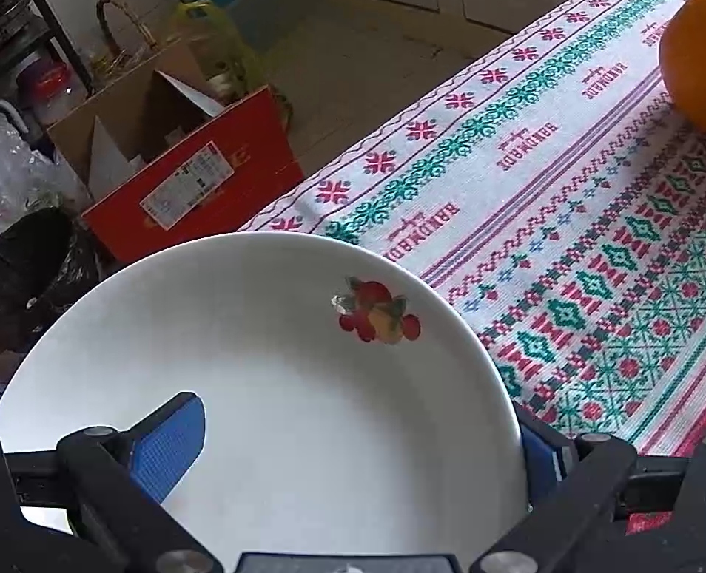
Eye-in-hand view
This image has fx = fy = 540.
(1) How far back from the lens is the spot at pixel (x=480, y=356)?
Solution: Around 13.0 cm.
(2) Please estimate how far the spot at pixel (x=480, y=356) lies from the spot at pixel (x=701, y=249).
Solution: Around 12.8 cm.
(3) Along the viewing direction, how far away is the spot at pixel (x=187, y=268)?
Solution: Around 17.1 cm.
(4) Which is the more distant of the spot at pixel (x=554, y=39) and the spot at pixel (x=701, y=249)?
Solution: The spot at pixel (x=554, y=39).
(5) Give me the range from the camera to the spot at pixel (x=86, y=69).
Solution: Around 113.5 cm.
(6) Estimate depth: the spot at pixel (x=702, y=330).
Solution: Around 17.2 cm.
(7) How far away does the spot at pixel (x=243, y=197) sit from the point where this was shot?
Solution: Around 80.1 cm.
